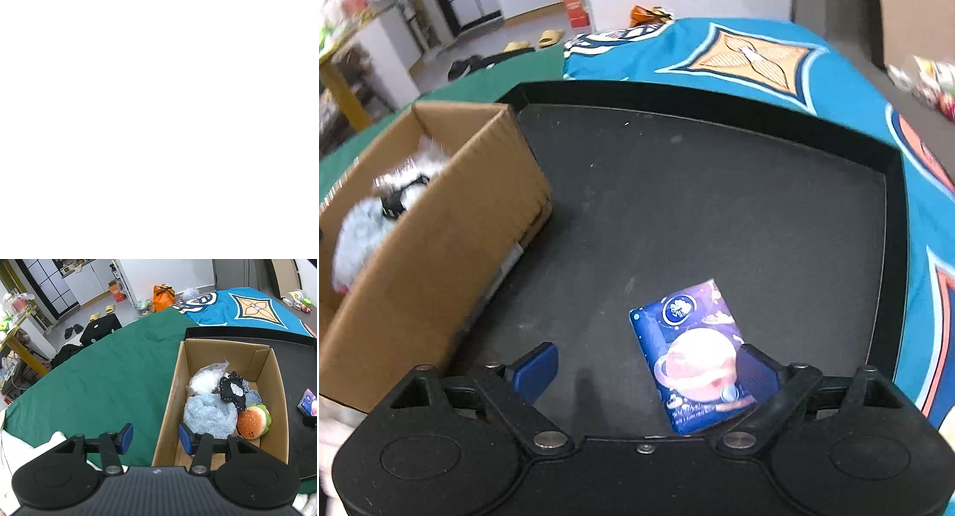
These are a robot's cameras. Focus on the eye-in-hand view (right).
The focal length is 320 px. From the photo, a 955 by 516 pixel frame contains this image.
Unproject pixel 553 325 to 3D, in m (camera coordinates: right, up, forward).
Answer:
(-0.053, -0.043, 0.196)

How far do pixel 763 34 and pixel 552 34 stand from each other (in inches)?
63.69

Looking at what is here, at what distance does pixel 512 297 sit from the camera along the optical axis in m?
0.212

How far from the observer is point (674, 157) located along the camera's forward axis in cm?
25.3

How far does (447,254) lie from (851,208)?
0.271m

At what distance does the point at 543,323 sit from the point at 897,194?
268 mm

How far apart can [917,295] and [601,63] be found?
42.9 cm

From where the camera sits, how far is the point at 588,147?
282mm

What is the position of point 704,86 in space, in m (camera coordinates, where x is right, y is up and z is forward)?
(0.073, 0.187, 0.310)

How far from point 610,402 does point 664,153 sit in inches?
7.74

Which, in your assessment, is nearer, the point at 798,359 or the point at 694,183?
the point at 798,359

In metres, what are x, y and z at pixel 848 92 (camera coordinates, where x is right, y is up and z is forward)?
(0.243, 0.196, 0.275)

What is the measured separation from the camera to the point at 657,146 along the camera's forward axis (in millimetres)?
264

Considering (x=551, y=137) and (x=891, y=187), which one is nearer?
(x=891, y=187)

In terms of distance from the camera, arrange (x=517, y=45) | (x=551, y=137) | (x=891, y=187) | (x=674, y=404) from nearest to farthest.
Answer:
(x=674, y=404) → (x=891, y=187) → (x=551, y=137) → (x=517, y=45)

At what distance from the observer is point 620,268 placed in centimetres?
21.0

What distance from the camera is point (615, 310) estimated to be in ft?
0.640

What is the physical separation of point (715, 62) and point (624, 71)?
11.5cm

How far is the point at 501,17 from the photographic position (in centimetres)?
216.1

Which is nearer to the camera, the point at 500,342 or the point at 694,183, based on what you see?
the point at 500,342

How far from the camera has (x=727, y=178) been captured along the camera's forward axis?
0.762 feet

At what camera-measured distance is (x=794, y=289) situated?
18.0cm

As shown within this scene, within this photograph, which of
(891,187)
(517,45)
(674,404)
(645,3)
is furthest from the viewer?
(517,45)
